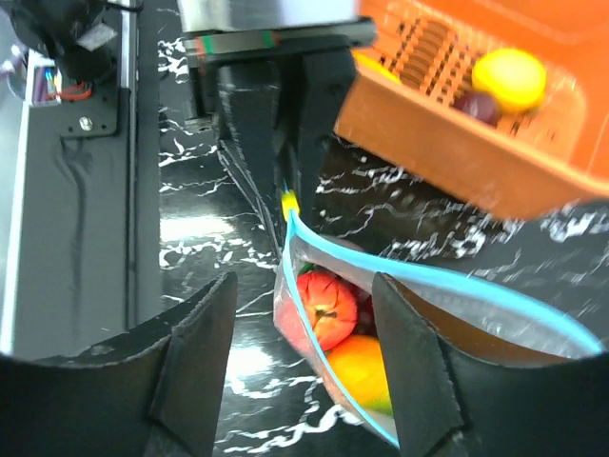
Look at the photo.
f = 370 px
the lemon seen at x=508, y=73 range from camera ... 434 mm
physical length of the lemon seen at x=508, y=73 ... 88 mm
